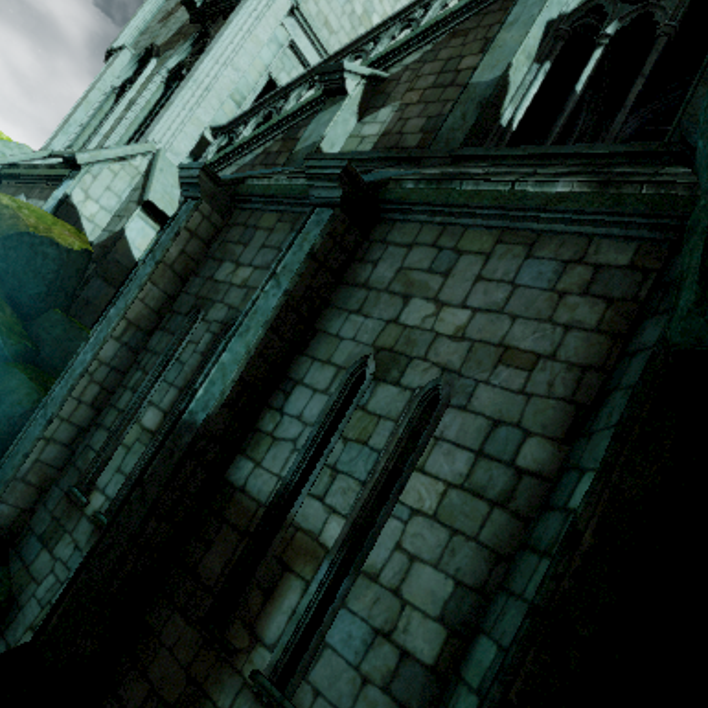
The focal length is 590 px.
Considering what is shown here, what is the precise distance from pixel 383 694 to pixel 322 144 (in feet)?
28.6

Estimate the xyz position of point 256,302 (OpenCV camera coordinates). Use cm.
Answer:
(-114, -60, 688)

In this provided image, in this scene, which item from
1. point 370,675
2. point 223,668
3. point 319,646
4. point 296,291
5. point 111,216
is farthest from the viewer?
point 111,216

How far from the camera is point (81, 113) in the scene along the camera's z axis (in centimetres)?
1864

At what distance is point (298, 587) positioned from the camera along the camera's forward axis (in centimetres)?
523

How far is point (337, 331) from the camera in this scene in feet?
22.0

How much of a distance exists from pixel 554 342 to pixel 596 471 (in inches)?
57.2

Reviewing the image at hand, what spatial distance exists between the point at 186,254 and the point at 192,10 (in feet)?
37.7

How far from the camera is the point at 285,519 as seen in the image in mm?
5761

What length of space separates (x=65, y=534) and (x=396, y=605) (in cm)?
503

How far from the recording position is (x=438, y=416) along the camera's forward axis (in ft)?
17.6

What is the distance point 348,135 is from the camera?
10770 millimetres

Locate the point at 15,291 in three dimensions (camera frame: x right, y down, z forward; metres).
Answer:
(-5.78, -1.06, 9.99)

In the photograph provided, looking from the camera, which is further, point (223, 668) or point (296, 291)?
point (296, 291)

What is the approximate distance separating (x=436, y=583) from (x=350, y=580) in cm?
81

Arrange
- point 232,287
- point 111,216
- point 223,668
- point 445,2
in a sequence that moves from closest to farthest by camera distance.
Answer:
point 223,668, point 232,287, point 445,2, point 111,216

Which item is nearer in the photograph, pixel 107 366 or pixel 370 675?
pixel 370 675

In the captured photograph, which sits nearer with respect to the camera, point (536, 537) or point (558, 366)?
point (536, 537)

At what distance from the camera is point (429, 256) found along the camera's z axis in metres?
6.52

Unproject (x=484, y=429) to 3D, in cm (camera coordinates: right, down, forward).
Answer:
(112, 65, 506)

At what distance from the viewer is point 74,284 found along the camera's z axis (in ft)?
35.5

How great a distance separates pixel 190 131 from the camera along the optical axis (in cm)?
1374

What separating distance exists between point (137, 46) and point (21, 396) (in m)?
15.4
